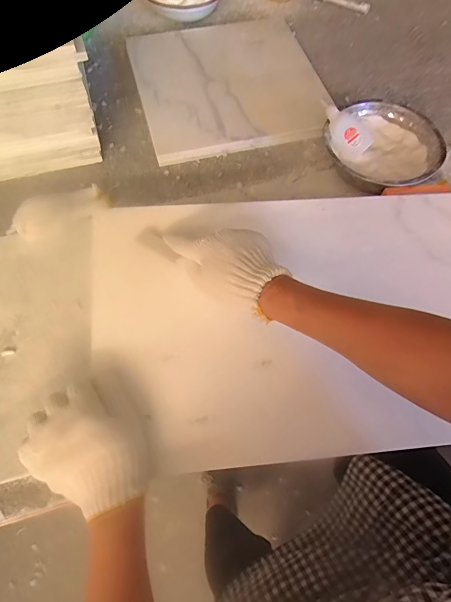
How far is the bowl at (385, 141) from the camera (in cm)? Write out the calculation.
Opposite edges: (326, 146), (446, 146)
True size ≈ 17.4 cm
Size in pixels = 446 − 326 = 120 px
Focal length ≈ 370 px
Depth = focal length × true size / size in pixels = 370 × 17.4 / 120 = 53.6 cm
